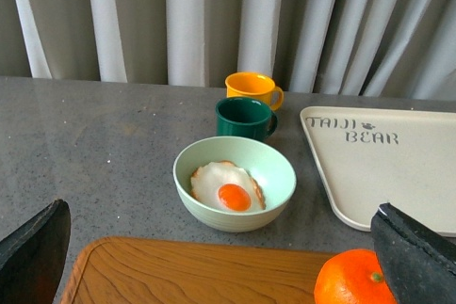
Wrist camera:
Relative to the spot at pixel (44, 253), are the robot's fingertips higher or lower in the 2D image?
Higher.
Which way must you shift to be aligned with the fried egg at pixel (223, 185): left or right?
Right.
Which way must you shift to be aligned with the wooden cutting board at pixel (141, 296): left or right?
Left.
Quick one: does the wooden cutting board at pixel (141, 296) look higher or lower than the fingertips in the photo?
Lower.
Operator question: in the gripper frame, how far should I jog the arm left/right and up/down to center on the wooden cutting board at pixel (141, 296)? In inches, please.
Left: 1.8 inches / down: 8.6 inches.
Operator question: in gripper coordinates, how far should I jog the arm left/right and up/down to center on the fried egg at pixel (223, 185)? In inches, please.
Right: 1.4 inches / down: 7.7 inches.
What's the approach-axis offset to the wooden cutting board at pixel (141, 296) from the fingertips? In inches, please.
5.4 inches.
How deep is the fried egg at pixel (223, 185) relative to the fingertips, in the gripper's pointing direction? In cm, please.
26.4 centimetres.
